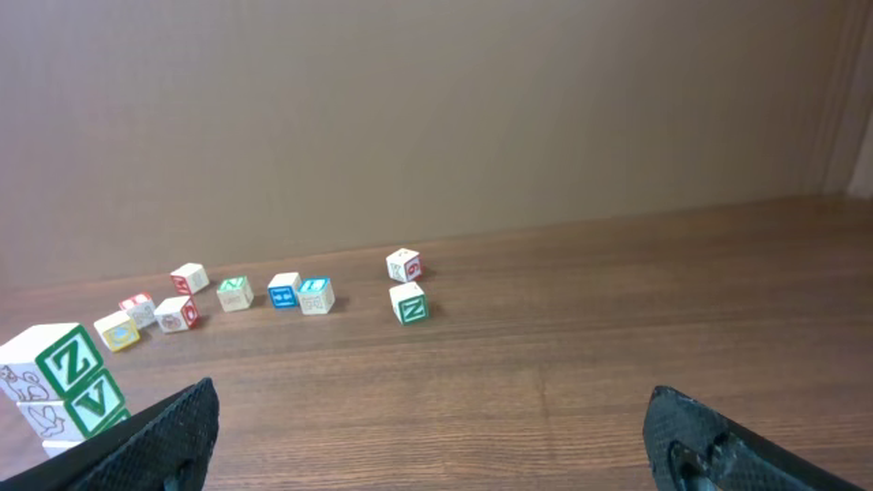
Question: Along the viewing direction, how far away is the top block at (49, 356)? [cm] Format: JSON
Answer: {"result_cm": 22.3}

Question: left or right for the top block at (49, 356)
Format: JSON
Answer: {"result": "left"}

